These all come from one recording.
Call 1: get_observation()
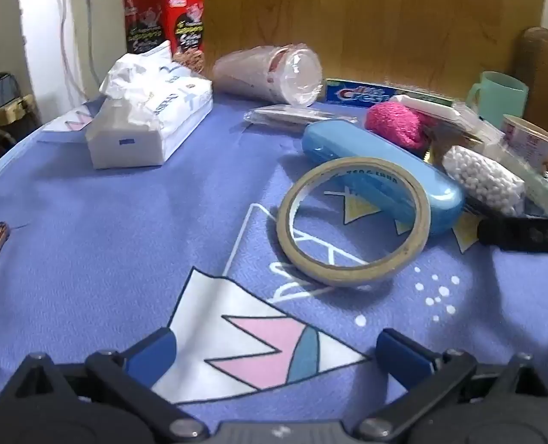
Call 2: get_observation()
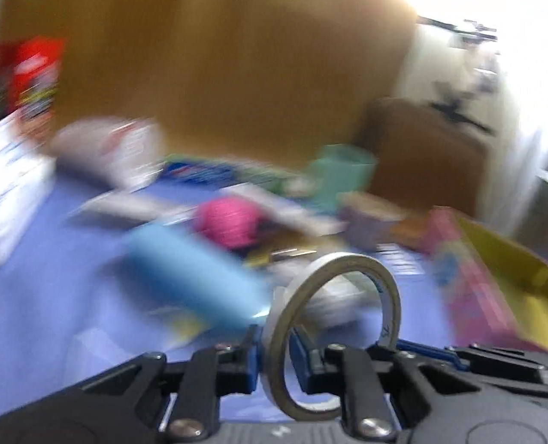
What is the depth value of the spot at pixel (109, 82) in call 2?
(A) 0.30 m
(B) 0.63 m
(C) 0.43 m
C

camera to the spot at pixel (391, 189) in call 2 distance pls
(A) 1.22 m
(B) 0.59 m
B

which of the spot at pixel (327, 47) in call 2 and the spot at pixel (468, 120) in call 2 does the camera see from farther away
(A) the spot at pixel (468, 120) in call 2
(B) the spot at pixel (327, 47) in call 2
A

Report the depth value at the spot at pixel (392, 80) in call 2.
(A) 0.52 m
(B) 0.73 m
A

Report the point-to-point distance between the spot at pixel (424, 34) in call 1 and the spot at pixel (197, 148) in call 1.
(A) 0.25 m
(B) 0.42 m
B

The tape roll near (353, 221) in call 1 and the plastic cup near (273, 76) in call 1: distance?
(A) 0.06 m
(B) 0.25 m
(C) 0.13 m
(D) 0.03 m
B

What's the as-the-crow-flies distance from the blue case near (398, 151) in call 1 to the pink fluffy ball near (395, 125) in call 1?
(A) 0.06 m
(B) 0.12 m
A

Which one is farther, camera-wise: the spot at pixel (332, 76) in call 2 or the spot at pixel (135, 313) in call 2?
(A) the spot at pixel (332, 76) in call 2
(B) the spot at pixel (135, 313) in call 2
A

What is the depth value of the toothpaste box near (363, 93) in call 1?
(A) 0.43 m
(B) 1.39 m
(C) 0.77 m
A

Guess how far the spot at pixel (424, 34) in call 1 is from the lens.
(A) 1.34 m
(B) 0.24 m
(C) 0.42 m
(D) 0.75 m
C

